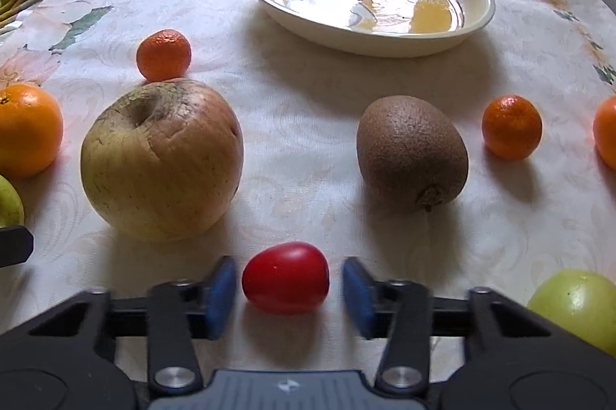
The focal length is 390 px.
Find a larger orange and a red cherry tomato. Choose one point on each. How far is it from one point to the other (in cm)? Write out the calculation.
Larger orange: at (18, 132), depth: about 16.8 cm
Red cherry tomato: at (282, 279), depth: about 14.1 cm
Gap in the image plane: about 15.3 cm
Depth gap = 16.8 - 14.1 = 2.7 cm
Straight-line distance = sqrt(gap in the image plane^2 + depth gap^2) = sqrt(15.3^2 + 2.7^2) = 15.5 cm
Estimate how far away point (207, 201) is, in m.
0.146
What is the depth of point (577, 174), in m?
0.192
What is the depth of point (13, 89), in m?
0.176
